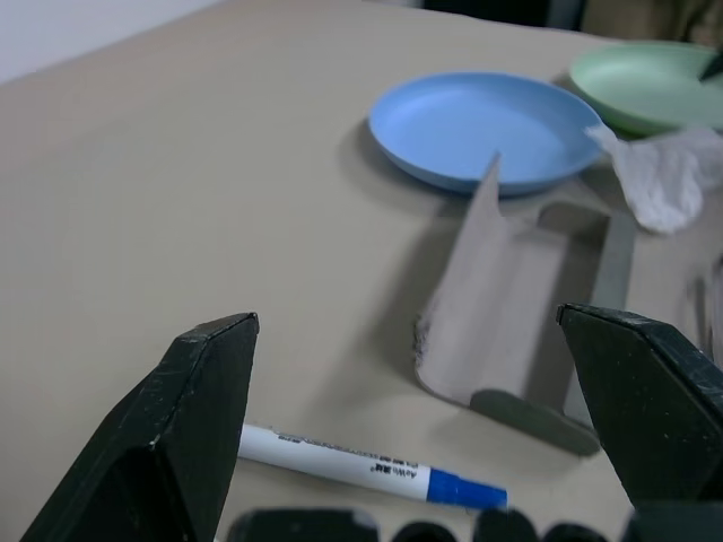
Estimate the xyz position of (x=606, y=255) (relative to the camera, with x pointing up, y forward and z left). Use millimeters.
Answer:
(10, 239, -132)

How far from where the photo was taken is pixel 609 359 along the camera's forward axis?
85 mm

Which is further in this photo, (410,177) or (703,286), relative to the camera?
(410,177)

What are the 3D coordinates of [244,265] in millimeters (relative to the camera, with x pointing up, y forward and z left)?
(5, 271, 71)

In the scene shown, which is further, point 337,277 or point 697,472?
point 337,277

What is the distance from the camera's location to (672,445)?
0.067m

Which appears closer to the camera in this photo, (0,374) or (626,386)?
(626,386)

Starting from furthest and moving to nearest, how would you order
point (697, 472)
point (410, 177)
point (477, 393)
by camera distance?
point (410, 177) > point (477, 393) > point (697, 472)

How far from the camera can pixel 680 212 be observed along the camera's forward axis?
0.299 metres

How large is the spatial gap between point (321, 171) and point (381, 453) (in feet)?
0.714

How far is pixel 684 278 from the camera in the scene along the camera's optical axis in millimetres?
261

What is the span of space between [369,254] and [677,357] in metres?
0.213

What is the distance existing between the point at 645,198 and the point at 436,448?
0.783 ft

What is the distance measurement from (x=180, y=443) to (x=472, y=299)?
0.669 feet

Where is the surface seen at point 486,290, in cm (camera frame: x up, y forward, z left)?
(-1.0, 25.0, -7.0)

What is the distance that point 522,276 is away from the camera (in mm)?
255

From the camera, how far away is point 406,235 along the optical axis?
11.31 inches

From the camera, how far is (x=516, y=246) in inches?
10.74

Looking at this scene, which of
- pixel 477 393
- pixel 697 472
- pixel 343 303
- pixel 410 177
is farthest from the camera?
pixel 410 177

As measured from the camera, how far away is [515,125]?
1.244 feet

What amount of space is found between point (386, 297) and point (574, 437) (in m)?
0.115

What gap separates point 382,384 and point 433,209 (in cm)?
13.8

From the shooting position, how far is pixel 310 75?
462 millimetres
